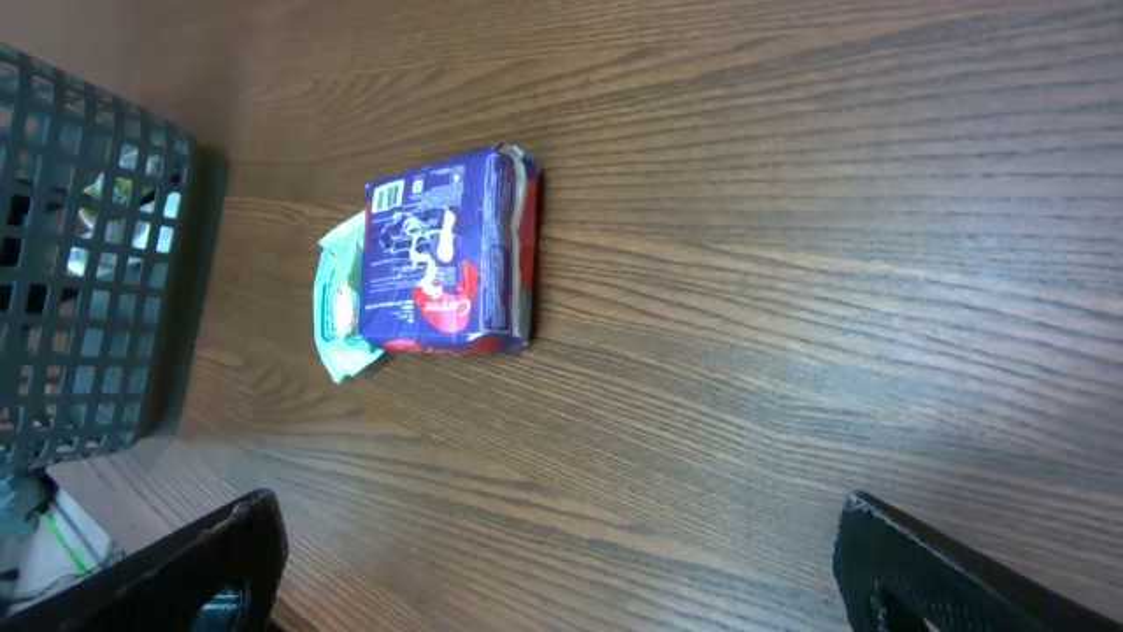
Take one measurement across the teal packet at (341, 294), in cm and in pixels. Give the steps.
Physical size ~ 12.0 cm
Edge pixels: (333, 229), (352, 375)
Size in the image = sqrt((352 - 333)**2 + (375 - 229)**2) = 147 px
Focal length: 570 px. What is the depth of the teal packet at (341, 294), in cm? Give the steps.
Distance = focal length * physical size / size in the image = 570 * 12.0 / 147 = 46.5 cm
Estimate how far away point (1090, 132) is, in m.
0.24
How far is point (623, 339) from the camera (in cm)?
34.2
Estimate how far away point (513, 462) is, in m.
0.38
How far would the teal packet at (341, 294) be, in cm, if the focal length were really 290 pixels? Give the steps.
Distance = focal length * physical size / size in the image = 290 * 12.0 / 147 = 23.7 cm
